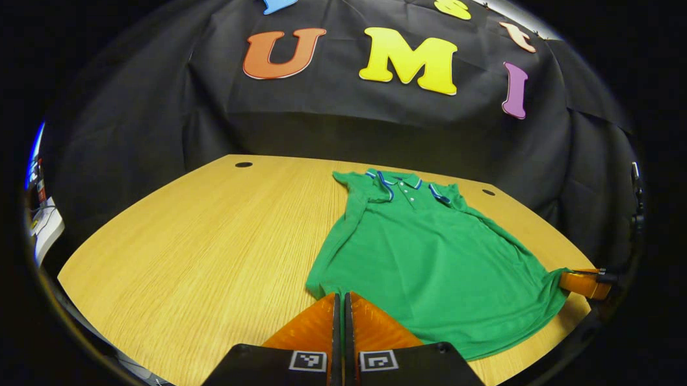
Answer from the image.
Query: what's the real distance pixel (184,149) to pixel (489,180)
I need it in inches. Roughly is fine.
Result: About 49 inches.
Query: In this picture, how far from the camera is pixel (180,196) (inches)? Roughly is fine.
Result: Around 13 inches.
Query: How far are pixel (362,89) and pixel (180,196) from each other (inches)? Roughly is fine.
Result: Close to 24 inches.
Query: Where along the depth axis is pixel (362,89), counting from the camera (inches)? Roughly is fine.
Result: Its depth is about 24 inches.
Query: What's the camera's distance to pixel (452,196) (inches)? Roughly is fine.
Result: It's about 19 inches away.
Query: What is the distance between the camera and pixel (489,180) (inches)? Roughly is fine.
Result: I'd say 27 inches.
